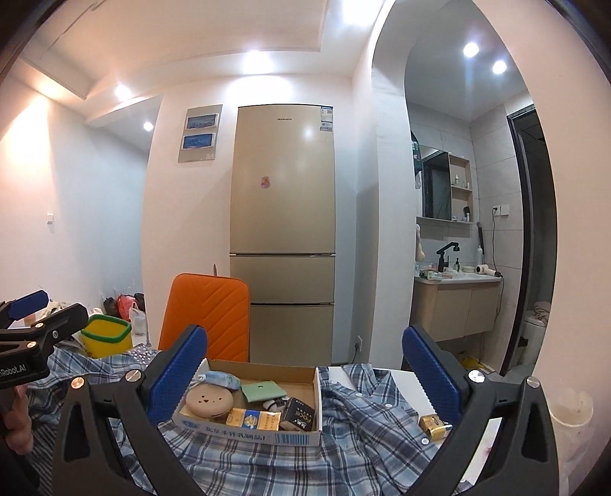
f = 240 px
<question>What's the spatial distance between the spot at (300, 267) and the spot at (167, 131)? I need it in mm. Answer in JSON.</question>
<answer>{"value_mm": 1623}</answer>
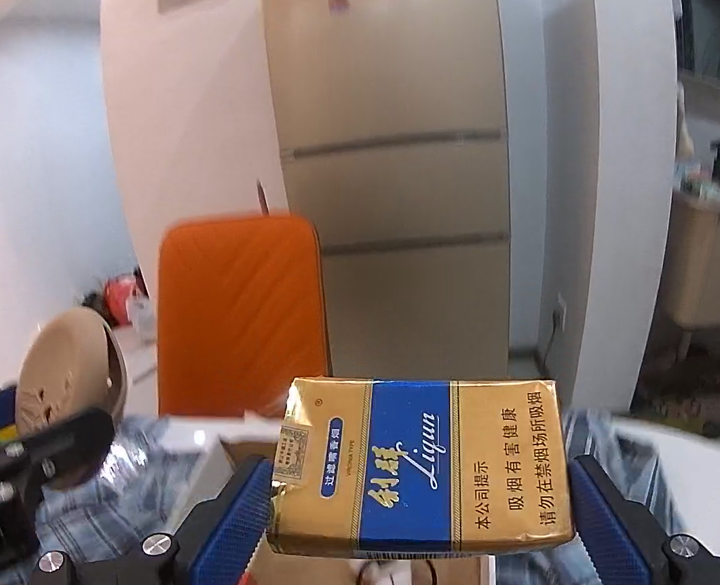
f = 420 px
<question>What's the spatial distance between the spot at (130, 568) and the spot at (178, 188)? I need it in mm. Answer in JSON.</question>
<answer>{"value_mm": 1675}</answer>
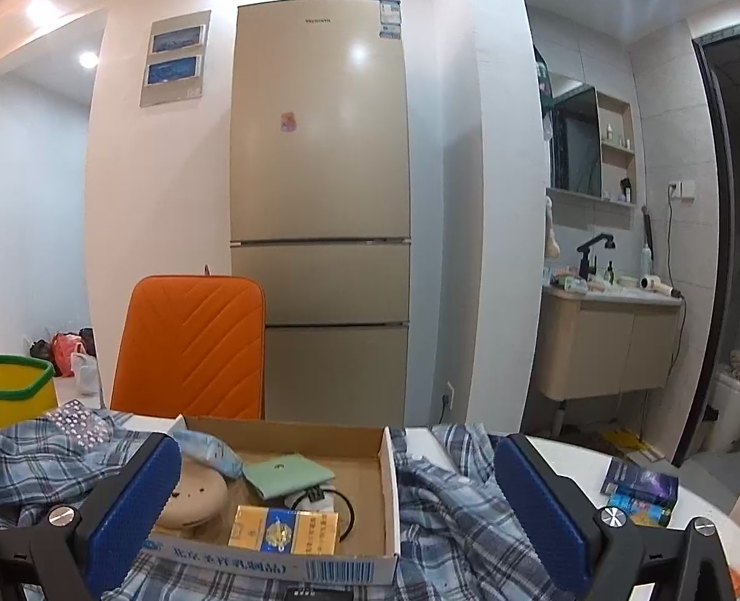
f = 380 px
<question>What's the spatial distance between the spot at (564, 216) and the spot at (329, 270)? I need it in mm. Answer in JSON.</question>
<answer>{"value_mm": 1226}</answer>
